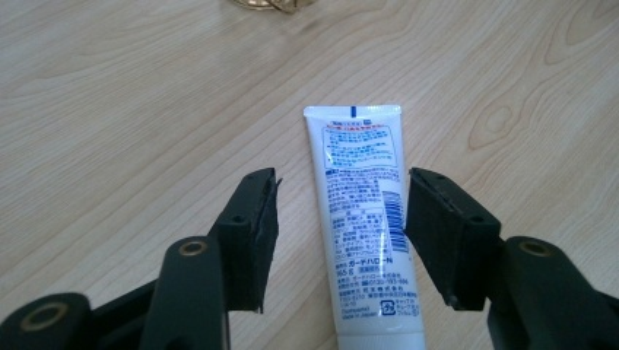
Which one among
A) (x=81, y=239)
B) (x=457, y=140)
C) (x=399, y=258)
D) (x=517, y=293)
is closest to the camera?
(x=517, y=293)

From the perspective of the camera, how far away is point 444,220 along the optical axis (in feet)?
0.261

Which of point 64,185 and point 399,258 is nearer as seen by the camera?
point 399,258

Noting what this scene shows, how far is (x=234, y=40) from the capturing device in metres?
0.227

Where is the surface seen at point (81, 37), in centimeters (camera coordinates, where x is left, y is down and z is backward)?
(16.3, -9.9, -22.4)

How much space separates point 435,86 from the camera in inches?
8.59

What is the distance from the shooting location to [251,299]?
0.250 ft

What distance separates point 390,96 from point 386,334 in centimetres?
14.6

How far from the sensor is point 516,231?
18.4 centimetres

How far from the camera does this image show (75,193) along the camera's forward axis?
18.5 centimetres

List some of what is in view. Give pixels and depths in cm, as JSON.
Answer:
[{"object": "glossy white plastic tube", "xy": [365, 225], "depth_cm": 15.4}]

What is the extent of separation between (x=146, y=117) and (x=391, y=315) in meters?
0.185

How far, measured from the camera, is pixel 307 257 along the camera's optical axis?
17.6cm

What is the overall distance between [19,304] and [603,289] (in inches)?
12.34

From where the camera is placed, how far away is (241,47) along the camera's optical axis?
22.5cm

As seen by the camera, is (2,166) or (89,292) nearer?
(89,292)

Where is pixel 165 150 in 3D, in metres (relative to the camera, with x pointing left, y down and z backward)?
(0.089, -0.015, -0.196)

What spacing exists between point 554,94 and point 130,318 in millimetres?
272
